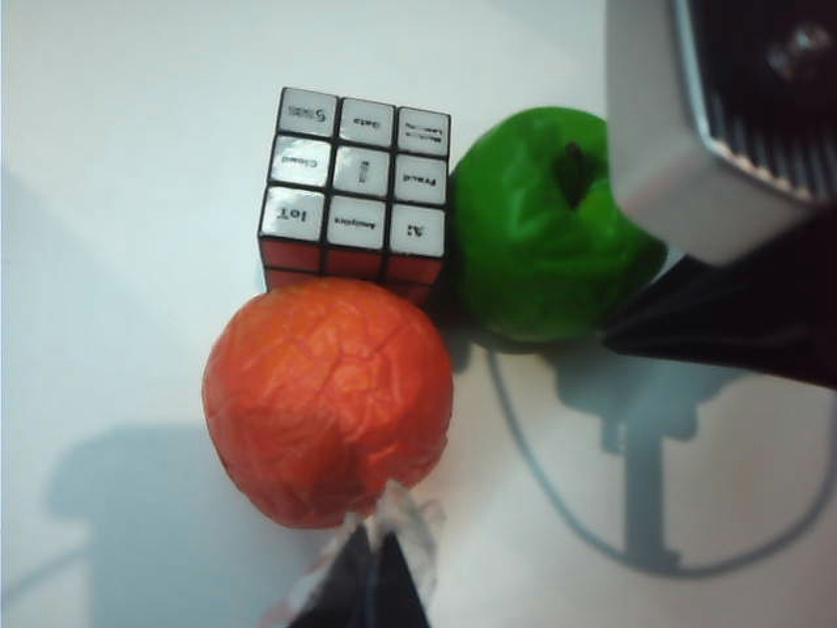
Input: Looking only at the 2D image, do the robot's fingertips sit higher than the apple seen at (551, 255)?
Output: nope
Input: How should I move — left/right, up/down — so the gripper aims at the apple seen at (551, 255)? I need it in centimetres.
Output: 4.5 cm to the right / 0.7 cm up
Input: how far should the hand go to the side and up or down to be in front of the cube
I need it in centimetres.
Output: 1.4 cm to the left / 2.4 cm up
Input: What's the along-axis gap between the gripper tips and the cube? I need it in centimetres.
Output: 11.4 cm
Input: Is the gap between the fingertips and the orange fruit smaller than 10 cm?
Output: yep
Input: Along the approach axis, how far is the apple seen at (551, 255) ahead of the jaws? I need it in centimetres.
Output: 10.3 cm
